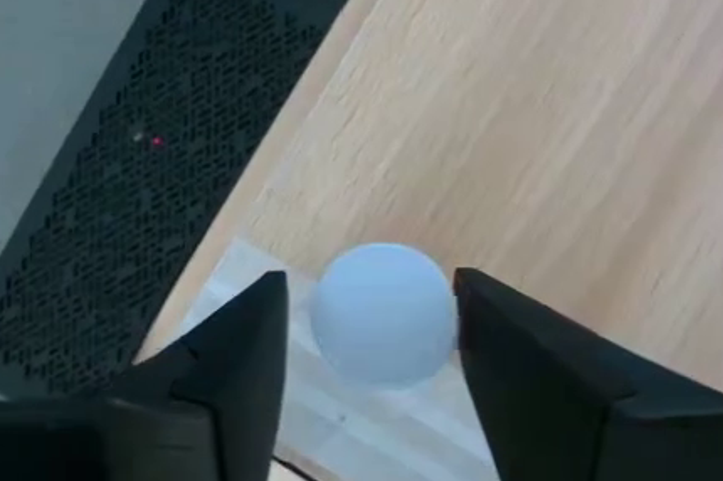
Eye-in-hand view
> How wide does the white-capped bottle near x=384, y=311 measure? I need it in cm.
approximately 2.5 centimetres
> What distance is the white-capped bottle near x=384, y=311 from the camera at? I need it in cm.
approximately 9.3 centimetres
